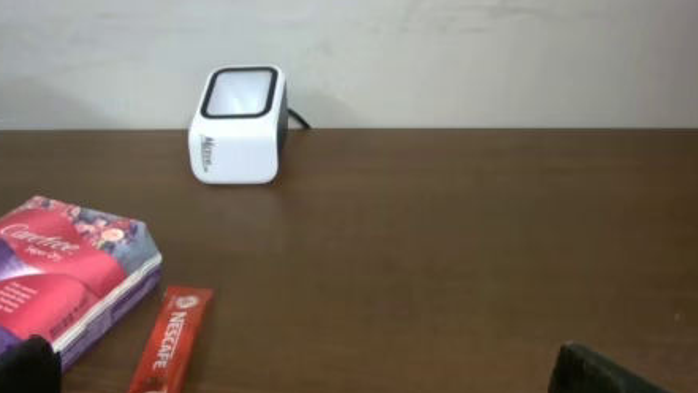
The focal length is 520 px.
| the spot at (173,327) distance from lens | 33.3 centimeters |
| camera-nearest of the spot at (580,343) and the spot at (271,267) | the spot at (580,343) |
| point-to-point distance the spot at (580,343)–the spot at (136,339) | 28.3 centimeters |
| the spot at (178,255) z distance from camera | 41.4 centimeters |
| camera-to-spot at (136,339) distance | 33.4 centimeters |
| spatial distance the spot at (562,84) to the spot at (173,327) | 48.7 centimeters |
